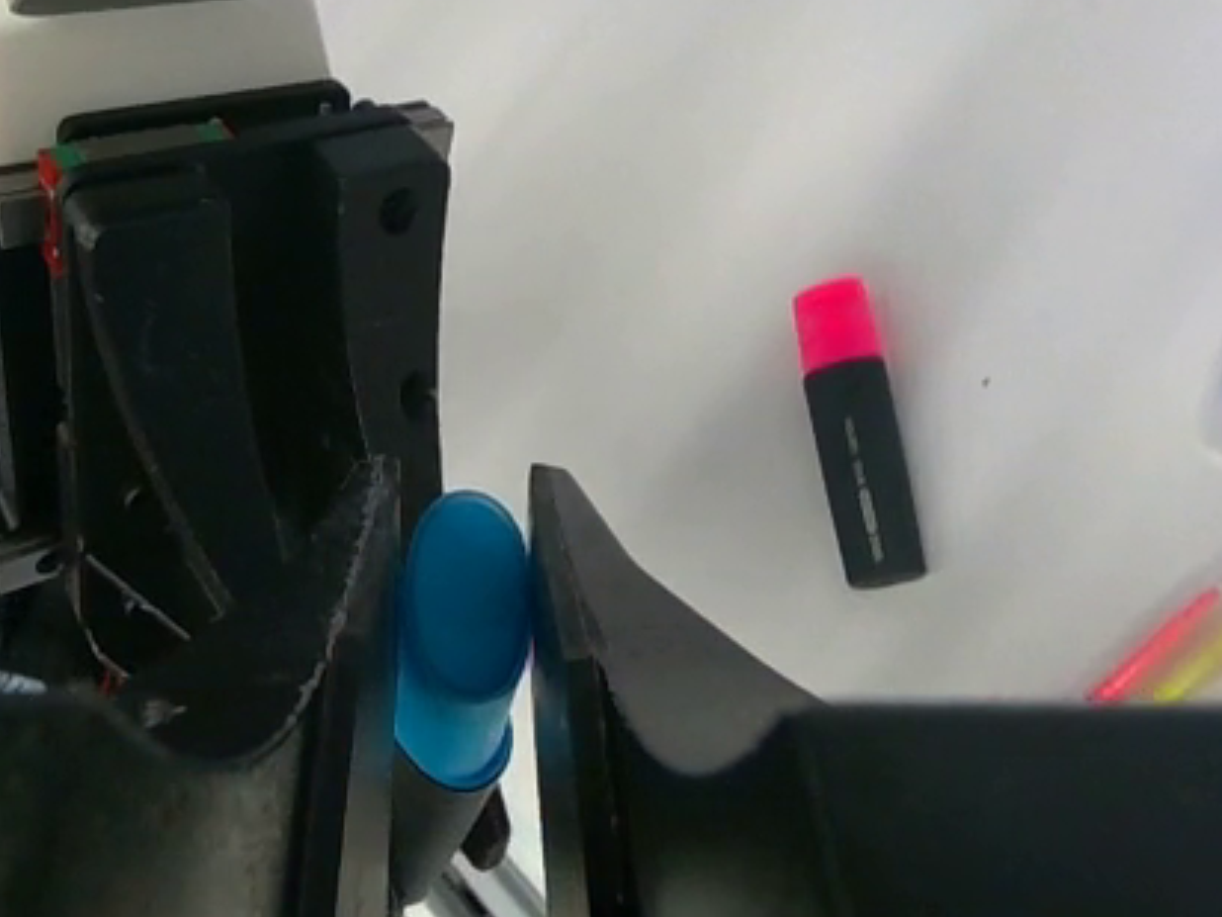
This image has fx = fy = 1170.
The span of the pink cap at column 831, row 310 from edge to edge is 24 mm.
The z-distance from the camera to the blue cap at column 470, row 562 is 131 mm.
